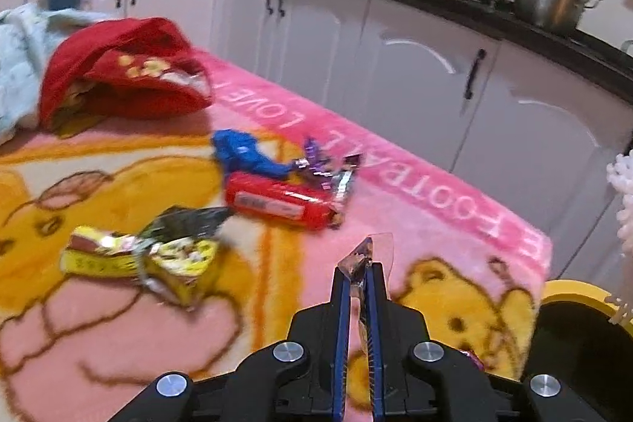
Prompt: Guess how far the red can is from the lens. (in centimetres) Just the number.
Response: 30.6

Prompt: How long is the red can in actual size? (in centimetres) Just the number.
Response: 9.7

Prompt: How much jaw opening does the red can require? (in centimetres) Just the number.
Response: 3.3

